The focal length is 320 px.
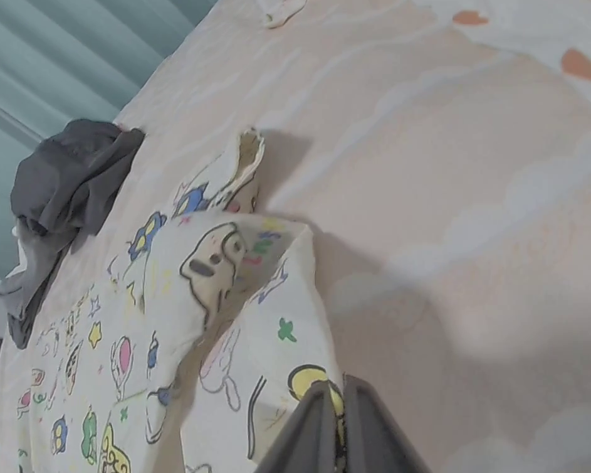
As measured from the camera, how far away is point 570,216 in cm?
8.0

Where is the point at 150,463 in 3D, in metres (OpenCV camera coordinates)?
(-0.074, 0.113, 0.139)

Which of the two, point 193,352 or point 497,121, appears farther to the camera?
point 193,352

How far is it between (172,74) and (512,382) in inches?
32.44

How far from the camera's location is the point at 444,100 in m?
0.130

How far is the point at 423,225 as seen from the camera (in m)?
0.114

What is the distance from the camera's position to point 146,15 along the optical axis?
112.1cm

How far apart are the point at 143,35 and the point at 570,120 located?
1.554m

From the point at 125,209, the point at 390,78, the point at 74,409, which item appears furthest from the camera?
the point at 125,209

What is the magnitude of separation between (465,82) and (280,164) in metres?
0.117

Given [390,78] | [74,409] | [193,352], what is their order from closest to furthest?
[193,352]
[390,78]
[74,409]

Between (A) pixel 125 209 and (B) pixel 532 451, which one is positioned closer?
(B) pixel 532 451

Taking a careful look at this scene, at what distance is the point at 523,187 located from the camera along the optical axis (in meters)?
0.093

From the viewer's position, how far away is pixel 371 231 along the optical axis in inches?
5.16

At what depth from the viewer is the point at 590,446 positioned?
0.054 m

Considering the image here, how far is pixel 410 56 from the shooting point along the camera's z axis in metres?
0.165

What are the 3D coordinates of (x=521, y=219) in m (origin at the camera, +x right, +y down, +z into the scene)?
(0.074, -0.005, 0.091)

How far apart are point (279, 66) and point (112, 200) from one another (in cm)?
35.0

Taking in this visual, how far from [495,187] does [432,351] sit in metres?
0.061

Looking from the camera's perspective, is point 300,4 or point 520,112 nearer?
point 520,112

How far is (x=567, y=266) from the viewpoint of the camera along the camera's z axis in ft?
0.252

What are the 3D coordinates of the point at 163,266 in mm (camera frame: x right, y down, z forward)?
(-62, 14, 147)

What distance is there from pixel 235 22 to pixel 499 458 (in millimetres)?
648
